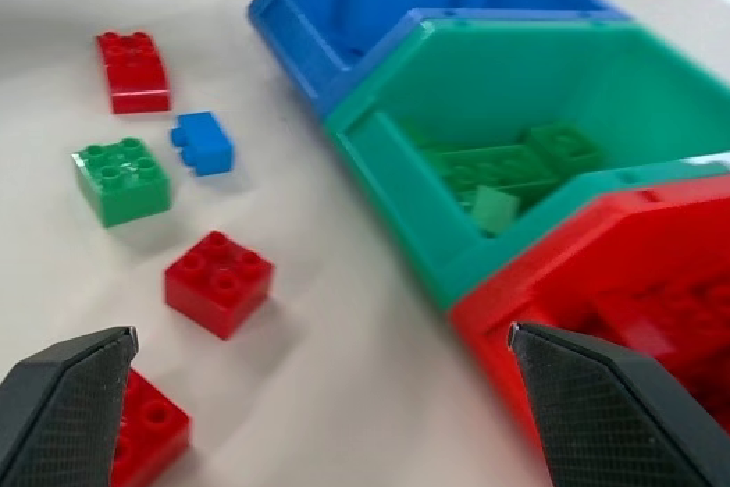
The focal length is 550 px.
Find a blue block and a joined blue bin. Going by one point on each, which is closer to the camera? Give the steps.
Blue block: pixel (205, 146), depth ≈ 26.7 cm
Joined blue bin: pixel (356, 14), depth ≈ 32.8 cm
Comparison: 26.7 < 32.8
Closer to the camera: blue block
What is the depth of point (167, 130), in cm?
29.3
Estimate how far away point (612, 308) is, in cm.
19.7
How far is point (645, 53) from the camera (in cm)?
28.3
